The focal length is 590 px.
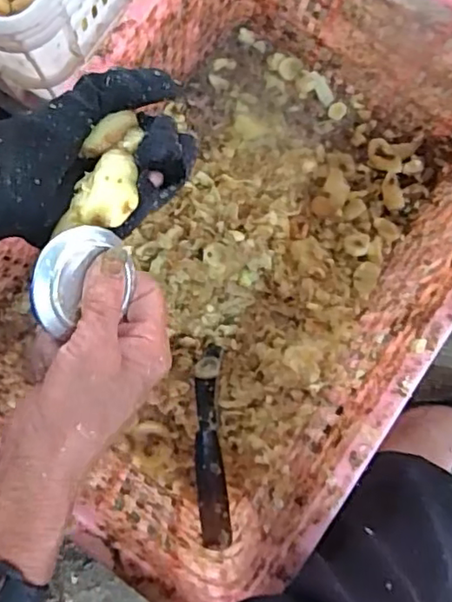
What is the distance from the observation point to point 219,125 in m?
0.706

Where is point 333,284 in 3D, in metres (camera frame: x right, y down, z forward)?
(0.114, -0.022, 0.648)

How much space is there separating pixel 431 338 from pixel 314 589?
183 millimetres

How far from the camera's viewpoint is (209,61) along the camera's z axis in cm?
70.8

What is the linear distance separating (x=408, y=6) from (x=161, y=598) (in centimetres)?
51.5

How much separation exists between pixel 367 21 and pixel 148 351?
0.425 meters

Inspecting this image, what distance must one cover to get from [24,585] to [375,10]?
535 mm

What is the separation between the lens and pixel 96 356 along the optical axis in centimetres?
29.8

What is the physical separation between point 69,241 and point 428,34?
412 millimetres

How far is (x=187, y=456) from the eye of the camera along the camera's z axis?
62.4 cm

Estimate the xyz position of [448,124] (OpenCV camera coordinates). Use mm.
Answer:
(247, -198, 652)

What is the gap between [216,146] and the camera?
698 mm

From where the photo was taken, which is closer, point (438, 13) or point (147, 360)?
point (147, 360)

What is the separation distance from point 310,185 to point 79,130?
16.36 inches

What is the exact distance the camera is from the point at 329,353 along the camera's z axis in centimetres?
59.1

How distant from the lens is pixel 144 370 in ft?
1.052

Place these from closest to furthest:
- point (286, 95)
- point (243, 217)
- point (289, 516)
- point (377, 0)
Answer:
point (289, 516), point (377, 0), point (243, 217), point (286, 95)

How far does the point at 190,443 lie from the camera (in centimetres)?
61.9

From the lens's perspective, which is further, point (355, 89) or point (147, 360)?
point (355, 89)

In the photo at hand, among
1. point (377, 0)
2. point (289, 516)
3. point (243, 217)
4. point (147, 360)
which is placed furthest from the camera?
point (243, 217)

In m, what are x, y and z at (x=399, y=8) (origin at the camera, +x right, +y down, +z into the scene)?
(0.160, -0.271, 0.524)

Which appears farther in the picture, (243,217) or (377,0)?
(243,217)

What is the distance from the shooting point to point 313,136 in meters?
0.717
